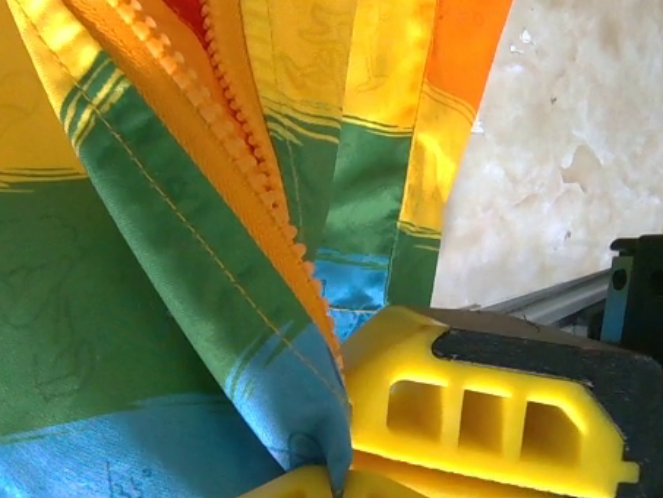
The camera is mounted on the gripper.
- camera proximity the spot at 107,385 vs the spot at 495,227: The spot at 107,385
- camera-to-spot at 242,189 distance: 100 mm
- more remote of the spot at 373,337 and the spot at 283,110: The spot at 283,110
- line length the spot at 413,399 to the spot at 373,337: 15 mm
- range the spot at 107,385 to the spot at 283,110: 72 mm
- range to the spot at 413,399: 105 mm
- depth reading for the spot at 510,482: 97 mm
